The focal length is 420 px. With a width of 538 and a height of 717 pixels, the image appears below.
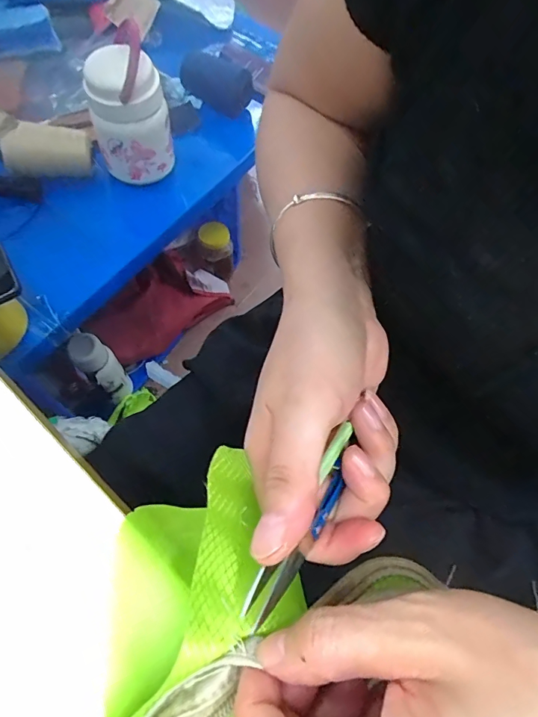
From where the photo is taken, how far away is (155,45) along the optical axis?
702 millimetres

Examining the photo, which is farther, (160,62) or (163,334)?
(163,334)

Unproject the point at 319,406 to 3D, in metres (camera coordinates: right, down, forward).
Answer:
(0.020, 0.019, 0.168)

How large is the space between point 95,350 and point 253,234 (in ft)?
1.741

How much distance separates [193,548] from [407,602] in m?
0.113

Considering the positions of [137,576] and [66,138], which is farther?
[66,138]

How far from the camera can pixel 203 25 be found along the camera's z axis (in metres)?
0.734

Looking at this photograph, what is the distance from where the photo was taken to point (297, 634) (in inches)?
5.73

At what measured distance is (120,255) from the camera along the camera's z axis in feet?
2.133

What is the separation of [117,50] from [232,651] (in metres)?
0.618

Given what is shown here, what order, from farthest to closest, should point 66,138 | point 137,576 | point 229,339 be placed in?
point 66,138
point 229,339
point 137,576

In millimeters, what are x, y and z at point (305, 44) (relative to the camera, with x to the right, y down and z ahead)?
(23, -202, 273)

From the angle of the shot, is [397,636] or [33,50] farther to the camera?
[33,50]

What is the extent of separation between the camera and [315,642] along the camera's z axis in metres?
0.138

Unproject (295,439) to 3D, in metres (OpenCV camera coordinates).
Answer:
(0.010, 0.031, 0.163)

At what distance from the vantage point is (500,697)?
11.4 centimetres

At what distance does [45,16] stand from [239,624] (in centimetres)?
87.9

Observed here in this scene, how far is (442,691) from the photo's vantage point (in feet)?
0.389

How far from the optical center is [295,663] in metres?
0.142

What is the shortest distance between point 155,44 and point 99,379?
1.914 ft

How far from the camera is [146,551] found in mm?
202

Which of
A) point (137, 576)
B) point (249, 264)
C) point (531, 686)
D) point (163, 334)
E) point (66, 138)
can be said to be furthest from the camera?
point (249, 264)

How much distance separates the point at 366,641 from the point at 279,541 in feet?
0.132
